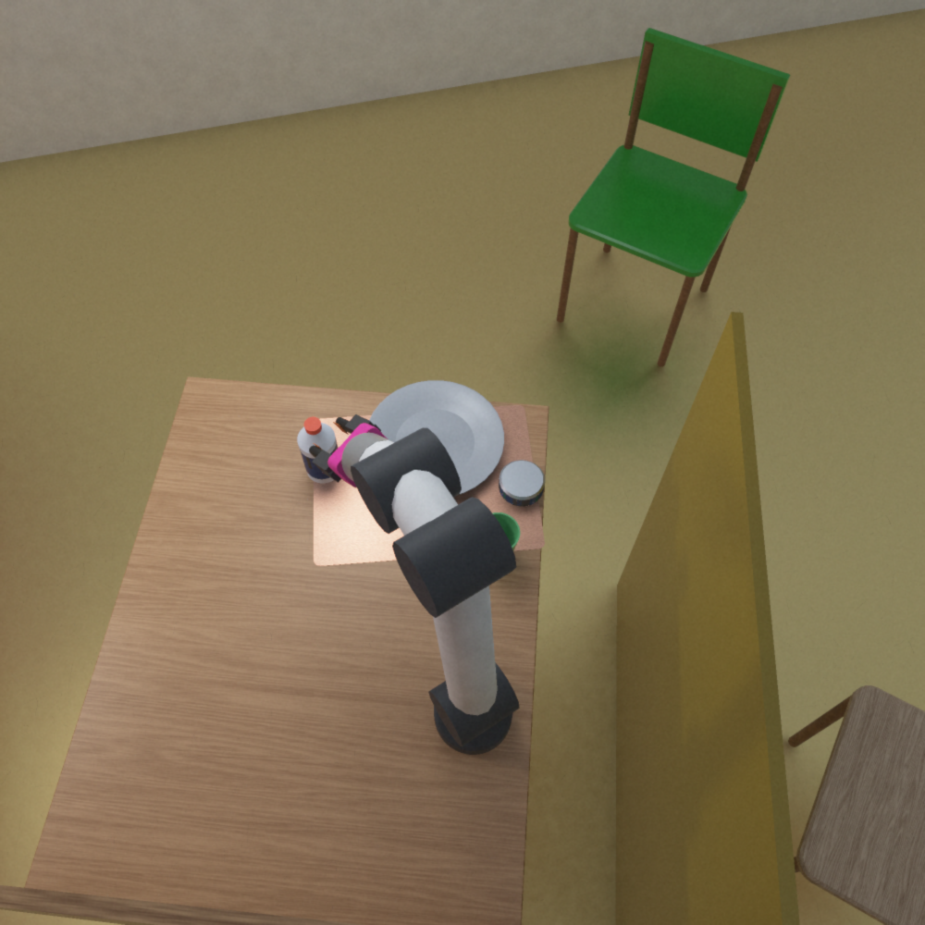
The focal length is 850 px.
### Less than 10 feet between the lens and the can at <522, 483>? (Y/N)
Y.

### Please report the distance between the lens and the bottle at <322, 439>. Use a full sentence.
The depth of the bottle at <322, 439> is 5.0 feet.

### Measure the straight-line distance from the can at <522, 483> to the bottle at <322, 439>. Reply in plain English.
Straight-line distance, the can at <522, 483> to the bottle at <322, 439>: 1.2 feet.

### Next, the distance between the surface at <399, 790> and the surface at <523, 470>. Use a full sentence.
The surface at <399, 790> and the surface at <523, 470> sit about 2.0 feet from each other.

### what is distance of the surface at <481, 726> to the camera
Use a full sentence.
In camera coordinates, the surface at <481, 726> has a depth of 4.2 feet.

